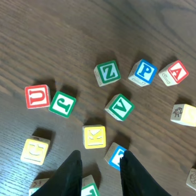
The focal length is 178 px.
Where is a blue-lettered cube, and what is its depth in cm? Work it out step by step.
Pixel: (114, 158)
Edges: (110, 165), (121, 146)
Span in pixels = √((121 − 110)² + (165 − 146)²) = 22 px
Actual span ≈ 3.2 cm
Distance from the camera = focal length × actual span / span in pixels = 178 × 3.2 / 22 = 25.9 cm
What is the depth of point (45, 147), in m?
0.240
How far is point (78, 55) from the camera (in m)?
0.288
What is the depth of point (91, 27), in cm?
29.5
